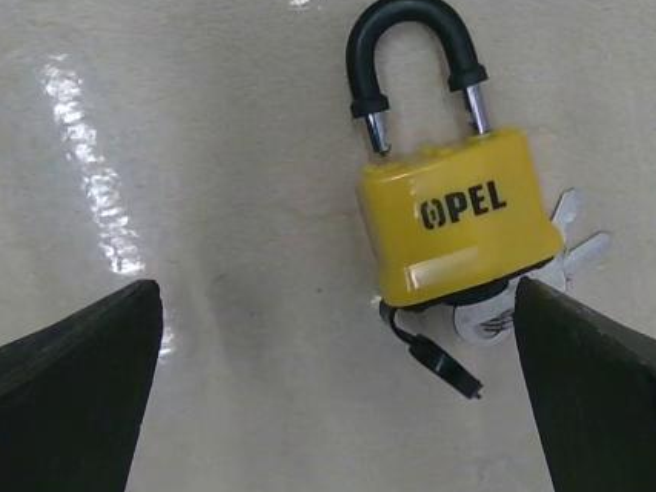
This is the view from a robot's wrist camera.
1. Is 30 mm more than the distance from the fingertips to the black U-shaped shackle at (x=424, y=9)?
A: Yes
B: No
B
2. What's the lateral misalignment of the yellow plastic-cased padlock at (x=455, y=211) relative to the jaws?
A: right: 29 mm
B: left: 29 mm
A
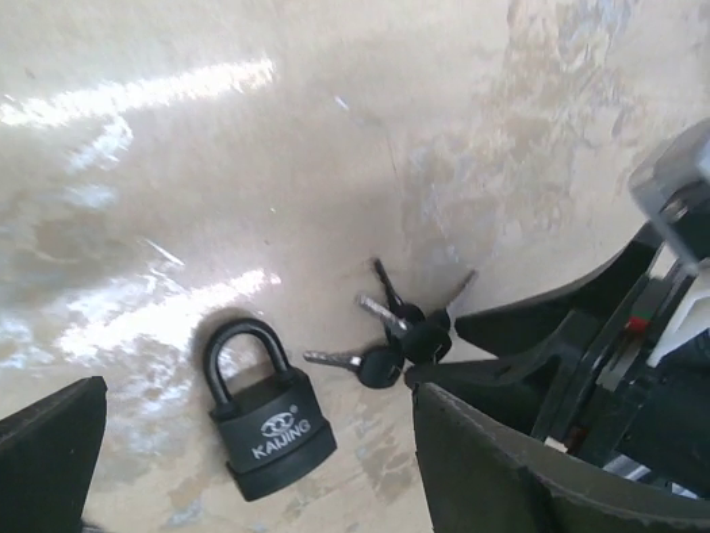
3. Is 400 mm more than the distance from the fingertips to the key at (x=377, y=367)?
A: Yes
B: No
A
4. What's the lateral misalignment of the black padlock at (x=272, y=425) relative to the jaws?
Right: 2 mm.
